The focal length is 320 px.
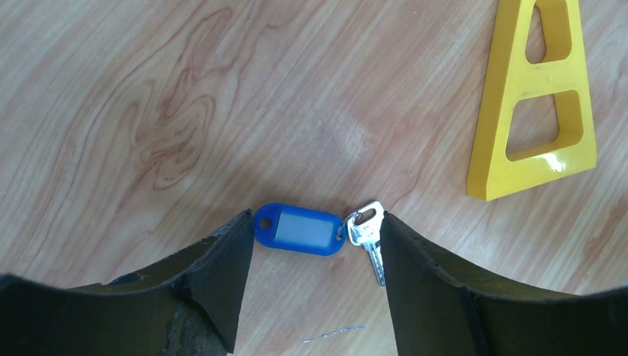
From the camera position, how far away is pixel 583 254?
9.90 inches

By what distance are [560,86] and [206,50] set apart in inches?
7.74

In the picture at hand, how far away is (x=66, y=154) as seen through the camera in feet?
0.409

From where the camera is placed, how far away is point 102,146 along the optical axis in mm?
128

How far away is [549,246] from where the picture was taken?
23.5 cm

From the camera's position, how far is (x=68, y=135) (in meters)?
0.124

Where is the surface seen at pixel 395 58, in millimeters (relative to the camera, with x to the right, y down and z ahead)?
(39, -63, 164)

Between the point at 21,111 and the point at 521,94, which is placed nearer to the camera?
the point at 21,111

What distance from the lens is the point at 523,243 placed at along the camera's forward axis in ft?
0.737

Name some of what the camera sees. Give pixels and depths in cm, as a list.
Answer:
- silver key (367, 232): 17.4 cm
- blue plastic tag (300, 231): 15.8 cm

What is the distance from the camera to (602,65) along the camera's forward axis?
21.7 cm

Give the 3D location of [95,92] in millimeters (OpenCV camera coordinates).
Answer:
(-88, -35, 124)

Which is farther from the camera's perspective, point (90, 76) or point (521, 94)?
point (521, 94)

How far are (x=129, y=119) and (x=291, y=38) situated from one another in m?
0.077

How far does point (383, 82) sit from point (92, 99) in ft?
0.425

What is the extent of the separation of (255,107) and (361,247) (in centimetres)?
9.5

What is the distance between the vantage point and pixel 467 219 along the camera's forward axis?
202 millimetres

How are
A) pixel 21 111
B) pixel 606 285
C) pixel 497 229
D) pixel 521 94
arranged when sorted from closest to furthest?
1. pixel 21 111
2. pixel 521 94
3. pixel 497 229
4. pixel 606 285
